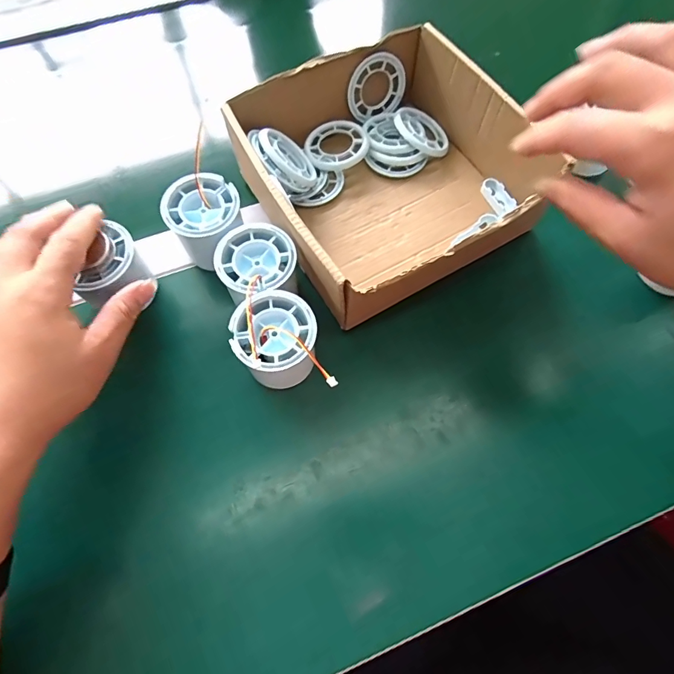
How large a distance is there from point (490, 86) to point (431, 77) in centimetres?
7.2

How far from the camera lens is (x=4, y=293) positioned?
239 mm

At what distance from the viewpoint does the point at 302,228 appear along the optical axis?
0.911ft

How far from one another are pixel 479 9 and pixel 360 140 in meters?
0.715

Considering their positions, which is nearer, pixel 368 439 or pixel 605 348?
pixel 368 439

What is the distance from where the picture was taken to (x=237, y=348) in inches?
10.71

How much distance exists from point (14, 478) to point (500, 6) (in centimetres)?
104.6

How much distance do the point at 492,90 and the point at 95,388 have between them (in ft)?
1.151

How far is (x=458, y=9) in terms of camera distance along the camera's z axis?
862mm

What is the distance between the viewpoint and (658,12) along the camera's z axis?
2.352ft

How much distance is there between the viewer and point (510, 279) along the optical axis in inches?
13.73

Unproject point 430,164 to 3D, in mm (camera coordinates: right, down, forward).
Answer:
(85, -158, 392)

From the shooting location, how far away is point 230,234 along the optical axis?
30.0 cm

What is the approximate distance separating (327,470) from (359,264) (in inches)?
6.37

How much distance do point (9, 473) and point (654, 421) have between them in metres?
0.425

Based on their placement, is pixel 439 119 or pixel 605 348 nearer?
pixel 605 348

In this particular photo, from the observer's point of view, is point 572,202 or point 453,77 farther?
point 453,77

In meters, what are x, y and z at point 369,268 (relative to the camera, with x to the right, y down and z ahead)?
(0.026, -0.056, 0.348)

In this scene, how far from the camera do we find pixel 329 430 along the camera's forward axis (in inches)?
12.49

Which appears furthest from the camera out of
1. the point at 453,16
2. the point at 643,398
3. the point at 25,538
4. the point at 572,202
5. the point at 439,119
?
the point at 453,16

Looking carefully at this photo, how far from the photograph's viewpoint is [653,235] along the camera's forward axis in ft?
0.622

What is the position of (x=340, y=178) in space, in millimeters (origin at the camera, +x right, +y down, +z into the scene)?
(3, -139, 375)

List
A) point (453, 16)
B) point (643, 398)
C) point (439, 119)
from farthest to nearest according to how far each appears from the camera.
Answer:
point (453, 16)
point (439, 119)
point (643, 398)
